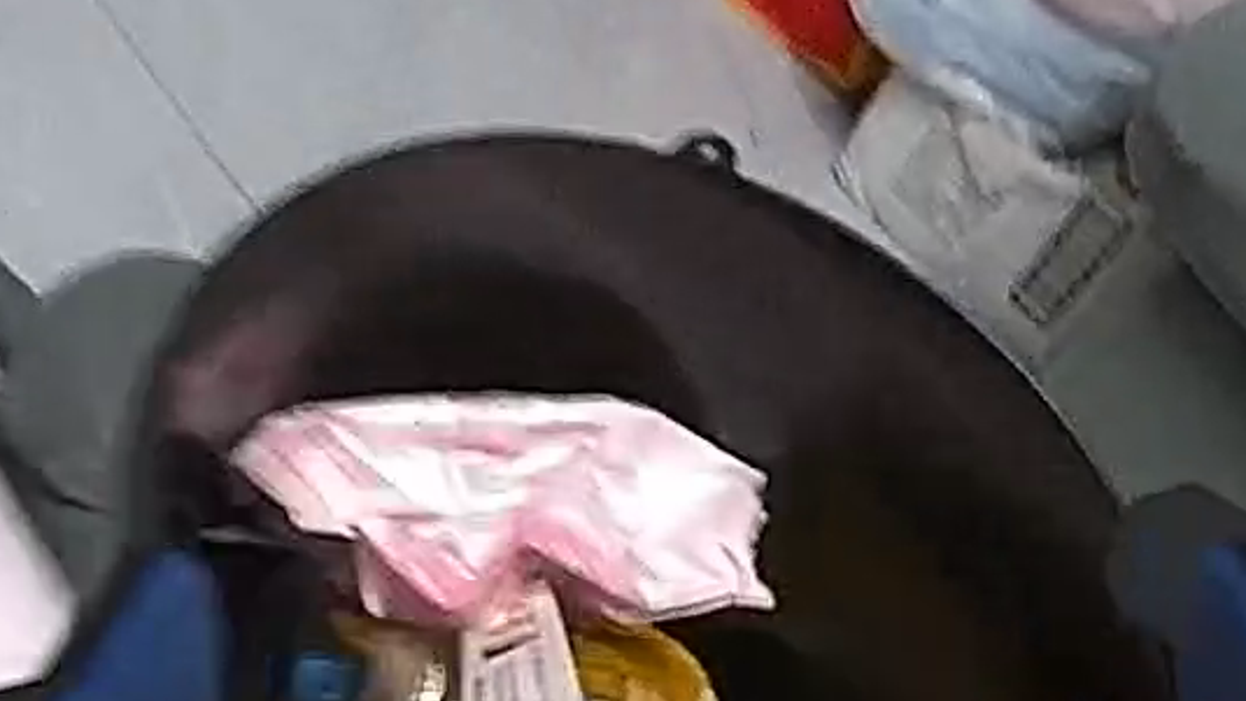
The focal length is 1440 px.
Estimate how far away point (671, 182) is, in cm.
33.9
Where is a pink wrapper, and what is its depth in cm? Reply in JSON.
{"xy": [445, 492], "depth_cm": 32.2}
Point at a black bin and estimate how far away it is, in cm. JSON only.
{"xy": [951, 692], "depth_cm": 35.0}
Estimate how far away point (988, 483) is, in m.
0.35
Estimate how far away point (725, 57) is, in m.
1.19
